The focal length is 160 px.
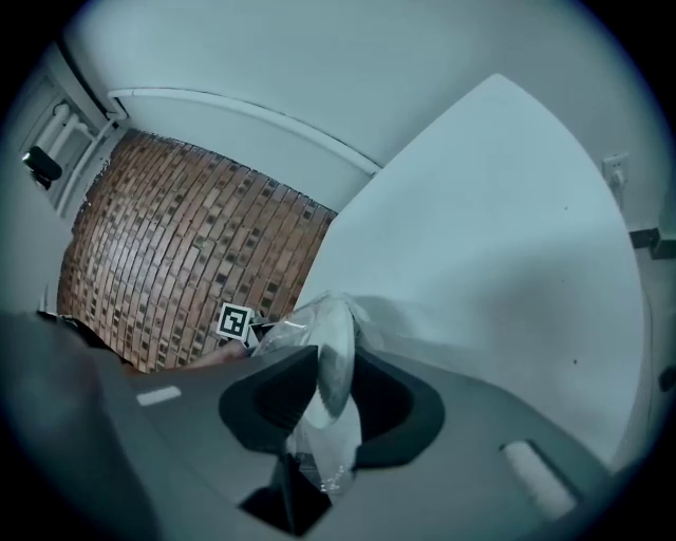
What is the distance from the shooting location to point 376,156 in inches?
17.71

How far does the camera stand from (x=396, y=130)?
34.1cm

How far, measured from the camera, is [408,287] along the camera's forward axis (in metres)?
0.155

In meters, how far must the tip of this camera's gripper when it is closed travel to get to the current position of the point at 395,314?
0.083

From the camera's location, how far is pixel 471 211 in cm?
11.3

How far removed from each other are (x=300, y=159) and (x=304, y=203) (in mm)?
276

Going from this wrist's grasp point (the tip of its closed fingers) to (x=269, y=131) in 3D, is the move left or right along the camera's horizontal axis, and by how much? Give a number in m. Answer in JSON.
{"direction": "left", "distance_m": 0.245}

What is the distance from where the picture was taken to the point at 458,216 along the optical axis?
126 mm

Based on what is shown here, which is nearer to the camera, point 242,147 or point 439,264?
point 439,264

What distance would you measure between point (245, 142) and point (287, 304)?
0.801 m

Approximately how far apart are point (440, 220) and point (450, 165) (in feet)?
0.289

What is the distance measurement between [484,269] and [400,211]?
16.7 centimetres

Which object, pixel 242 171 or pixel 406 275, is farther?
pixel 242 171

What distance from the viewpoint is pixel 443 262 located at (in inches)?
4.99

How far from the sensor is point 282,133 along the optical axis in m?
0.464

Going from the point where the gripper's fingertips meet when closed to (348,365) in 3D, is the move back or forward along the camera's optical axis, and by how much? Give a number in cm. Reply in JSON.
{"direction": "back", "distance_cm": 1.9}

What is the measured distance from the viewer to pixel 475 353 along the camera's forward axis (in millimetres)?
73

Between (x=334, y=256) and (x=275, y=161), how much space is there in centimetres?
55.8

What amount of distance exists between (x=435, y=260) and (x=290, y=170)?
2.491 ft

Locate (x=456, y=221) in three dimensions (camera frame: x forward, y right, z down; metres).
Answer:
(0.126, 0.112, -0.045)

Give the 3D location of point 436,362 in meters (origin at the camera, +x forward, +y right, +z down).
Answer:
(0.094, 0.071, 0.067)

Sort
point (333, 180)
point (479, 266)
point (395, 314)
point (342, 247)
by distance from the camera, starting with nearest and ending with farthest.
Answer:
point (479, 266) < point (395, 314) < point (342, 247) < point (333, 180)

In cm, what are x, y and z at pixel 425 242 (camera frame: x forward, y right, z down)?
(15.8, 9.5, -2.9)

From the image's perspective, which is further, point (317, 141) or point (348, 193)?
point (348, 193)

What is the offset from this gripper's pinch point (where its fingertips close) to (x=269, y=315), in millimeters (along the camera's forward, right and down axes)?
(639, -327, 177)

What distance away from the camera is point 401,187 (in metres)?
0.259

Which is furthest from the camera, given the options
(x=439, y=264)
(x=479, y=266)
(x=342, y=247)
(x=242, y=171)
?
(x=242, y=171)
